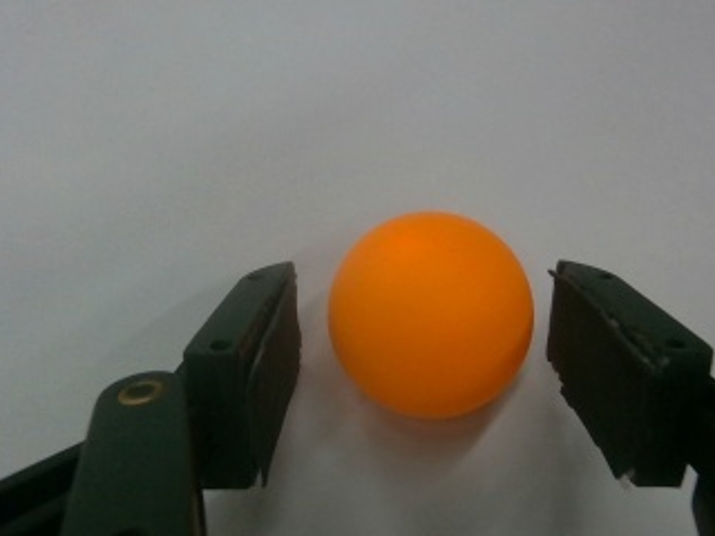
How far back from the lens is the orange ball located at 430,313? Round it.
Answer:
3 in.
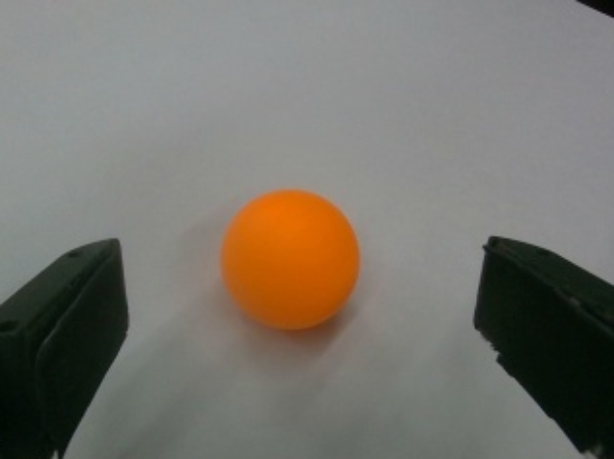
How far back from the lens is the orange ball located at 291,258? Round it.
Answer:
4 in.
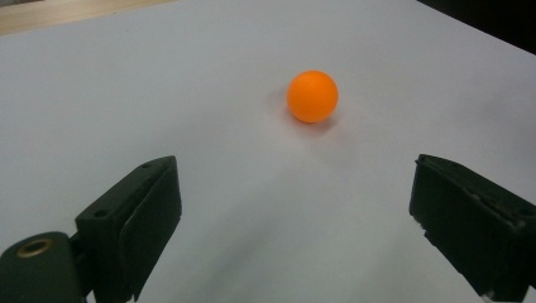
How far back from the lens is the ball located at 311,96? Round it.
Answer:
8 in.
